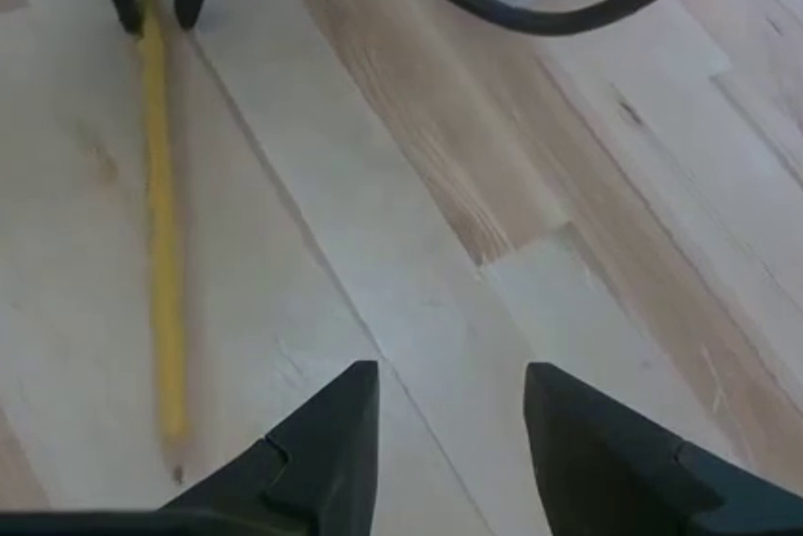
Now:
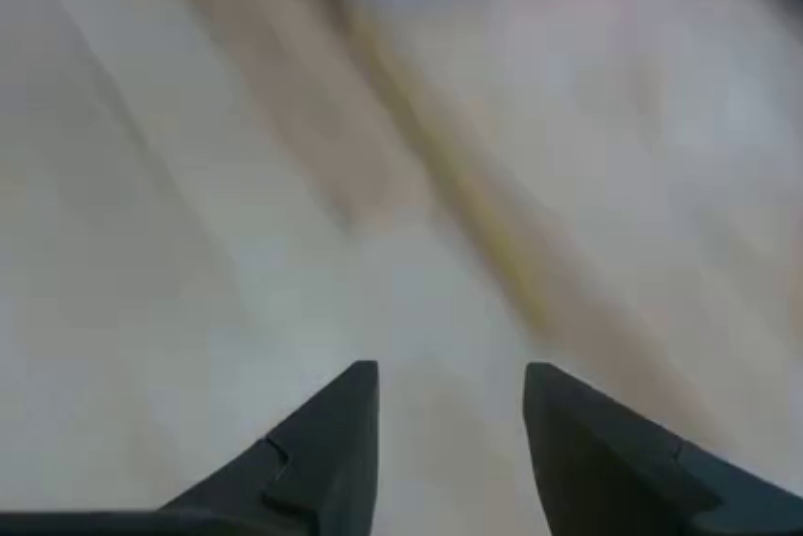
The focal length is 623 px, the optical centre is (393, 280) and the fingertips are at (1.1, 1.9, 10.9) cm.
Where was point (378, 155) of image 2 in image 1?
[505, 167]
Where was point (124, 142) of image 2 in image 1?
[252, 170]
